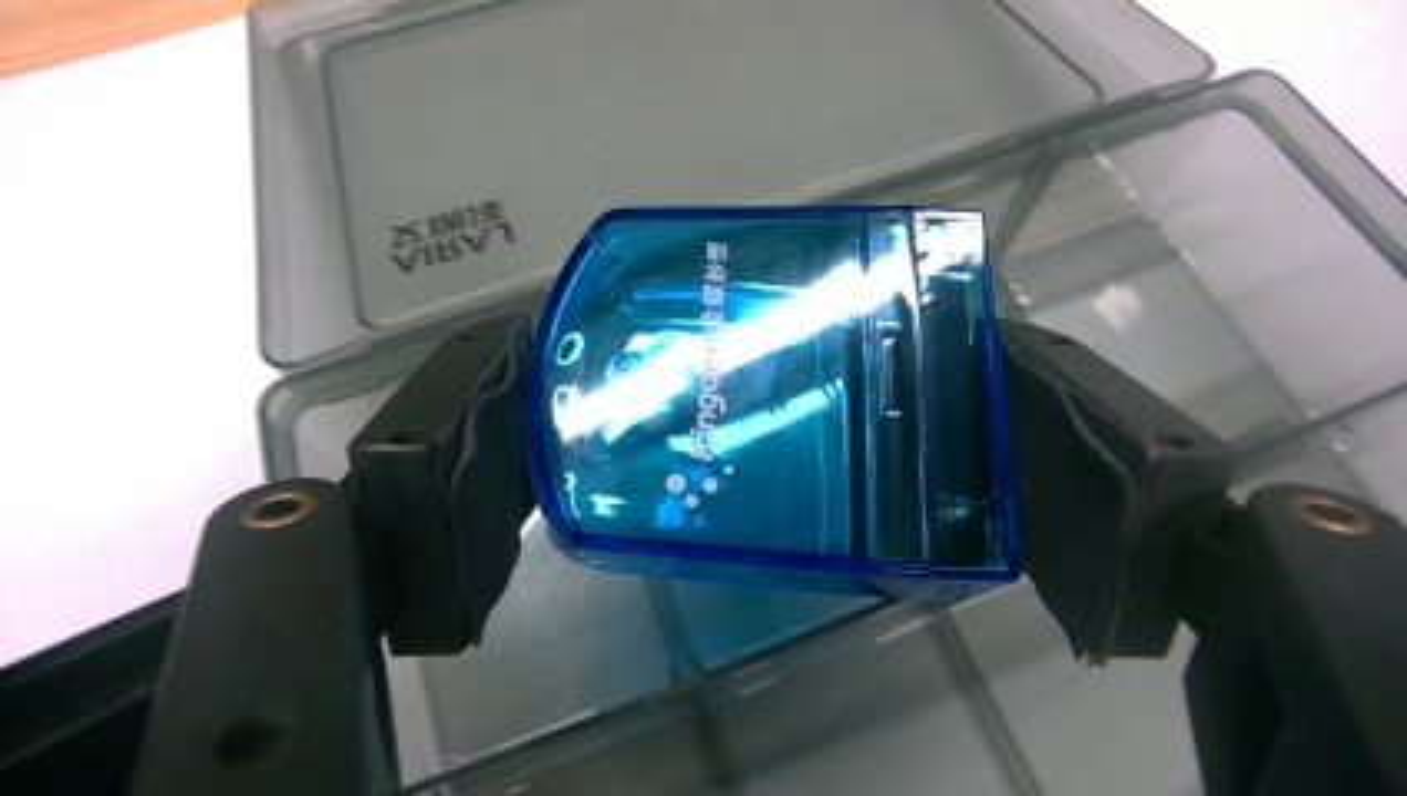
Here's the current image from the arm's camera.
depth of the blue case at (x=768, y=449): 0.091 m.
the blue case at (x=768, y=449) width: 0.062 m.
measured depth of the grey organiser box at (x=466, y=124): 0.191 m.
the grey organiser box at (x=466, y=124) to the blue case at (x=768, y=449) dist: 0.146 m.
